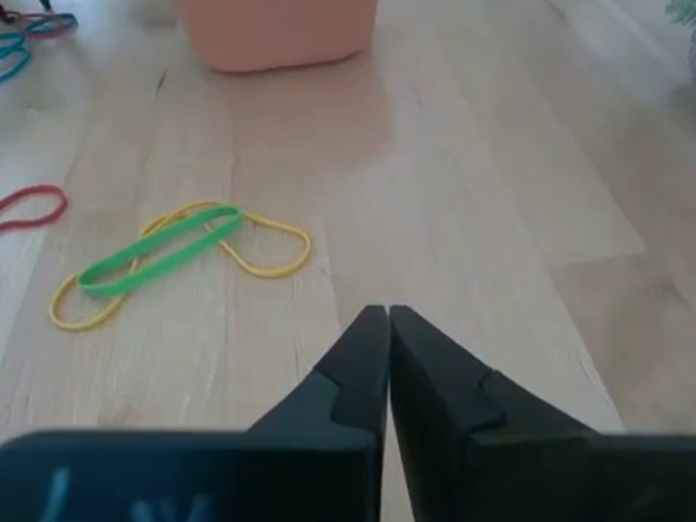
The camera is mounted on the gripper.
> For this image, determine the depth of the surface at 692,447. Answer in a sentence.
The surface at 692,447 appears at a camera distance of 0.035 meters.
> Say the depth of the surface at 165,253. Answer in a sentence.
Along the camera's viewing axis, the surface at 165,253 is 0.240 meters out.
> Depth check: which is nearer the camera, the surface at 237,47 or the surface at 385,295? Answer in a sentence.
Of the surface at 385,295 and the surface at 237,47, the one nearer the lens is the surface at 385,295.
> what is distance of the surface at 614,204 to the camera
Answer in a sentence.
The estimated depth of the surface at 614,204 from the camera is 0.245 meters.
